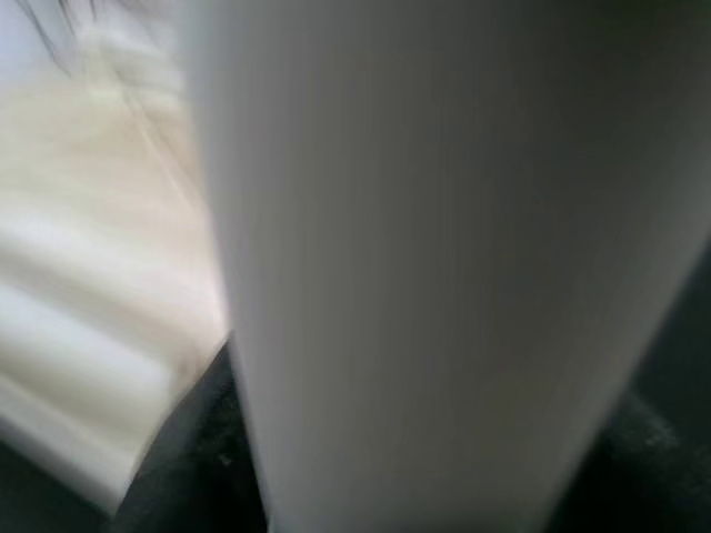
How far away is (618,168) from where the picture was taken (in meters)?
0.045

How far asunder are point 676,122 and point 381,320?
0.036m

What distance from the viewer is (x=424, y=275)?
0.050m

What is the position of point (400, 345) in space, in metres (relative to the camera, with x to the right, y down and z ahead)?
(0.006, 0.010, 0.054)

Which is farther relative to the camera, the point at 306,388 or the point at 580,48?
the point at 306,388

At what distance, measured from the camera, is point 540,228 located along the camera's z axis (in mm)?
47

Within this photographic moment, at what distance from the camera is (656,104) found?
0.043m

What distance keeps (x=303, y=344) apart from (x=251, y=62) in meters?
0.034

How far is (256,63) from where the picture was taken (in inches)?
1.77

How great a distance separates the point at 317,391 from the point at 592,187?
0.135 ft

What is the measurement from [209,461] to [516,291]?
4.4 centimetres

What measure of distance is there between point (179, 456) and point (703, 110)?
7.1 cm

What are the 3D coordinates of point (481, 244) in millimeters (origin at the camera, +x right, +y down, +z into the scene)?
(14, -2, 48)

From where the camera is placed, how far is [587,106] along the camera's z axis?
4.2 cm

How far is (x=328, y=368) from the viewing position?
0.191 ft

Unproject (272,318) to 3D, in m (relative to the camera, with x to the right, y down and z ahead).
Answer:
(-0.011, 0.007, 0.058)

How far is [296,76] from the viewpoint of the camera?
0.045m

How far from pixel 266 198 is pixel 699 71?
45 mm

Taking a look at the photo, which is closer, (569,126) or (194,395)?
(569,126)

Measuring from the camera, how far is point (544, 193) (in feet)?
0.149
